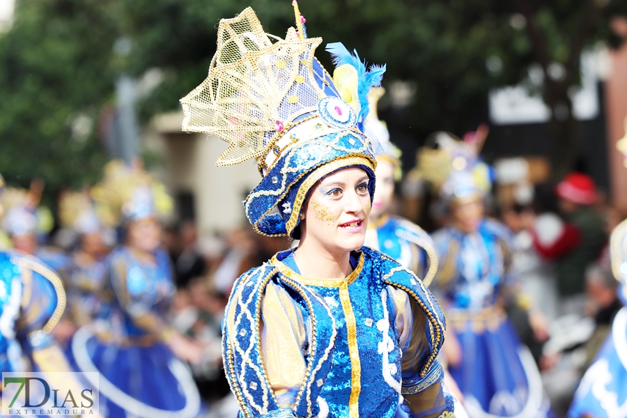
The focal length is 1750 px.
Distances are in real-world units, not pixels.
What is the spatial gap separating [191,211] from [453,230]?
32.8 m

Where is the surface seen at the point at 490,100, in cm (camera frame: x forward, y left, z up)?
(2755, -279, 170)

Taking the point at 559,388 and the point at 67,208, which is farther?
the point at 67,208

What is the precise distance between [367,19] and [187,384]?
18.5ft

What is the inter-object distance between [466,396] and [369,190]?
808 centimetres

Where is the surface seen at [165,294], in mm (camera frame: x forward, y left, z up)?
(15633, 1321, -762)

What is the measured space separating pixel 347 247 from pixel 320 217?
0.42 feet

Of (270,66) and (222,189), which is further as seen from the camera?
(222,189)

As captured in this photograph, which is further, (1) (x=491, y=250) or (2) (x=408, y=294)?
(1) (x=491, y=250)

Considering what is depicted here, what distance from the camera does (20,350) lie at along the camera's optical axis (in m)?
9.45

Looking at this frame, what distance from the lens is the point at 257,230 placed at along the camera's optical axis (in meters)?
5.91

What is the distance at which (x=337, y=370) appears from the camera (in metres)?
5.37

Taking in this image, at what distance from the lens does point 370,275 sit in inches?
231

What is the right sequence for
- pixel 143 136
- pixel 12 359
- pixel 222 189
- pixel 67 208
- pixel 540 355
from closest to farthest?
1. pixel 12 359
2. pixel 540 355
3. pixel 67 208
4. pixel 143 136
5. pixel 222 189

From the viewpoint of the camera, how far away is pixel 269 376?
5098 mm

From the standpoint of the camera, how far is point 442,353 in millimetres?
11117

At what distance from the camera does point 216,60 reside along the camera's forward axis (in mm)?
5711

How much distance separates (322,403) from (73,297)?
1699 cm

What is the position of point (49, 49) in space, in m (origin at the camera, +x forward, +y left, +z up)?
(33.31, 5.03, 3.04)

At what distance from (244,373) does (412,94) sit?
18317mm

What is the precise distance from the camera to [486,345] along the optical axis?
46.1 feet

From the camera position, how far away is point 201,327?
20156 millimetres

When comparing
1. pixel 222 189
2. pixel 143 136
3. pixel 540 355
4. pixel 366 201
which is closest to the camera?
pixel 366 201
